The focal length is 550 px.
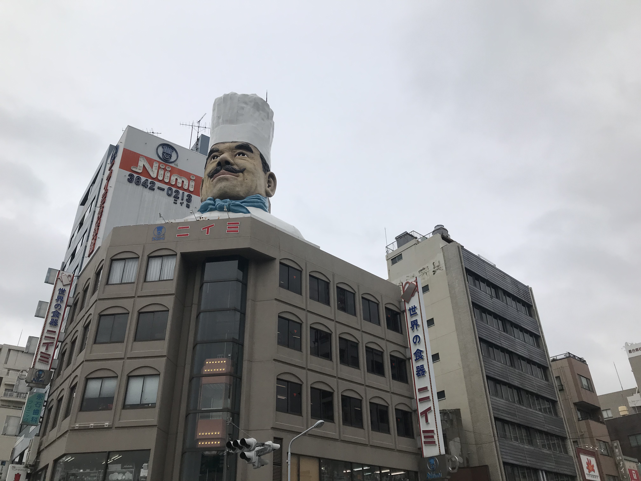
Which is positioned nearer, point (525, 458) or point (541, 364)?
point (525, 458)

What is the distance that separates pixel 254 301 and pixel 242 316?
4.50 ft

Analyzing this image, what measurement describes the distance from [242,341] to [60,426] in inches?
452

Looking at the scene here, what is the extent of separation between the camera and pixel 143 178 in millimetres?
58094

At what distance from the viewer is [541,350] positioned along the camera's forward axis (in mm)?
58062

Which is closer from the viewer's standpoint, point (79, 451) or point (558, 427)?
point (79, 451)

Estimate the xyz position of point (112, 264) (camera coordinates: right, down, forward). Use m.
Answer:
(-13.62, 1.60, 36.09)

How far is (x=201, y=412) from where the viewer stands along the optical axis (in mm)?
31047

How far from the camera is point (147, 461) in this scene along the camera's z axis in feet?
95.4

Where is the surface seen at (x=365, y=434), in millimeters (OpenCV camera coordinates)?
(2986, 12829, 36312)

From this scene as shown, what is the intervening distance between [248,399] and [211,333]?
4678 mm

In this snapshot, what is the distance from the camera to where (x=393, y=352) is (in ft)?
138

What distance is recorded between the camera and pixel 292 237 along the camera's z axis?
129 feet

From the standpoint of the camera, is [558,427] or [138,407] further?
[558,427]

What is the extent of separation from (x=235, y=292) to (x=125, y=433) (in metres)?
10.1

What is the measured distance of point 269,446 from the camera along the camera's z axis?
23156 millimetres

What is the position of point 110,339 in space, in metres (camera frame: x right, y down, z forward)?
(-12.68, 5.99, 33.28)

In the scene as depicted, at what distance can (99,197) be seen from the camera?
197ft

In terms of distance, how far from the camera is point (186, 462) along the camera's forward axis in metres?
29.9

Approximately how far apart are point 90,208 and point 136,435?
3957 cm

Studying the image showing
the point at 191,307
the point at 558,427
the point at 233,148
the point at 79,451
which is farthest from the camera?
the point at 558,427

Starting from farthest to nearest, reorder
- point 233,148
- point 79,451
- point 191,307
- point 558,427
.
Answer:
point 558,427, point 233,148, point 191,307, point 79,451

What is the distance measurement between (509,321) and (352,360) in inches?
939
